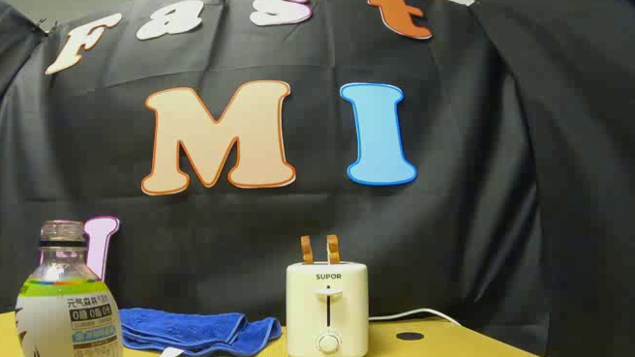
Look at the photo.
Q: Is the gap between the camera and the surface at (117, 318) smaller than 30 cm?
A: yes
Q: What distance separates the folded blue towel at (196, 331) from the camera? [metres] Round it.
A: 0.49 m
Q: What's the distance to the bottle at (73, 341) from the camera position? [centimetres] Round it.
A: 10 cm
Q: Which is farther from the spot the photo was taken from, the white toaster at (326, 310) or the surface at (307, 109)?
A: the surface at (307, 109)
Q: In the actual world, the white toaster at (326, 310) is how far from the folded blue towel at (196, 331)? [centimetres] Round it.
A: 28 cm
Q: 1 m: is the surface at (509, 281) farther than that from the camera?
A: no
